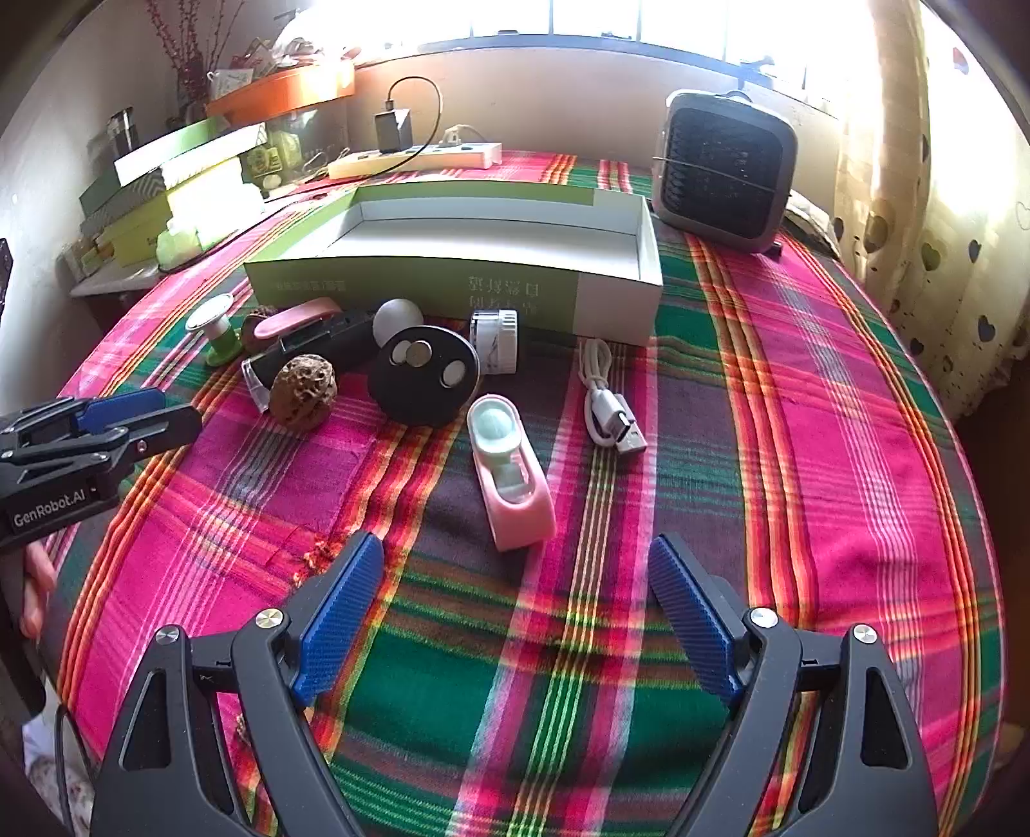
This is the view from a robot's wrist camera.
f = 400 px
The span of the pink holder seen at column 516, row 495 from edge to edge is 18 millimeters.
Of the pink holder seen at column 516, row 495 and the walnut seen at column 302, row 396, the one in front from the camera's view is the pink holder.
